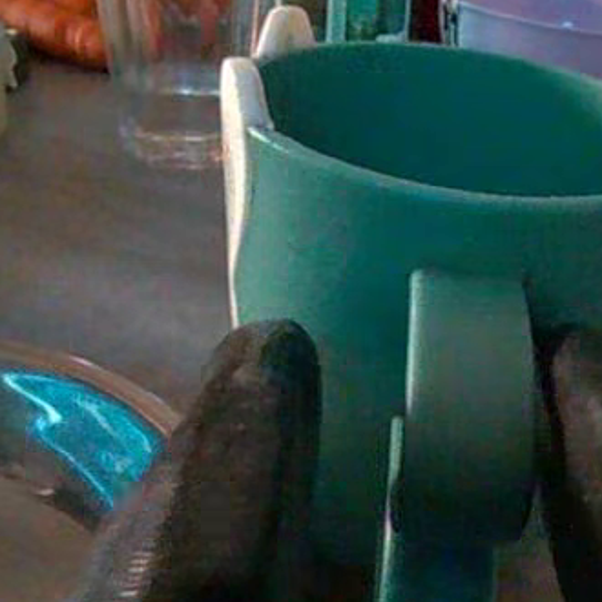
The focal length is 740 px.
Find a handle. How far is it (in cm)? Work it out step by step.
Location: (464, 436)
Endpoints: (391, 468), (531, 481)
Size in pixels = √((531 − 391)² + (481 − 468)²) = 141 px
Actual size ≈ 1.6 cm
Distance from the camera = focal length × actual size ÷ size in pixels = 740 × 1.6 ÷ 141 = 8.4 cm
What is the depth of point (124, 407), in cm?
15.2
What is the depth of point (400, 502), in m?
0.09
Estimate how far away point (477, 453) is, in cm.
7.8
